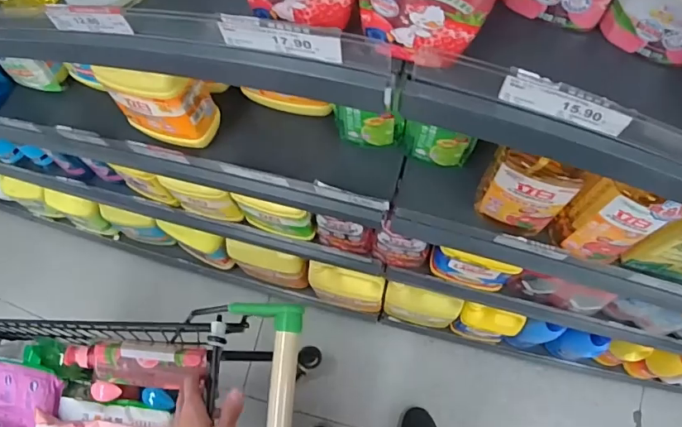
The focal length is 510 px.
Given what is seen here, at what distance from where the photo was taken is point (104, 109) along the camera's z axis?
0.746m

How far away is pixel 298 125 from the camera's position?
73.0 cm

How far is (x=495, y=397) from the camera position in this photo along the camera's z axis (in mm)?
1359

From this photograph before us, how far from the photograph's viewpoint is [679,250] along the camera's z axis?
0.533m

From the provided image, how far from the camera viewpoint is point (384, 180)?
705 mm

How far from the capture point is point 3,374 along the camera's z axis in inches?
30.19

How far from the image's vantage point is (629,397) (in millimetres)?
1337

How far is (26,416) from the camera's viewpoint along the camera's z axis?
0.718m
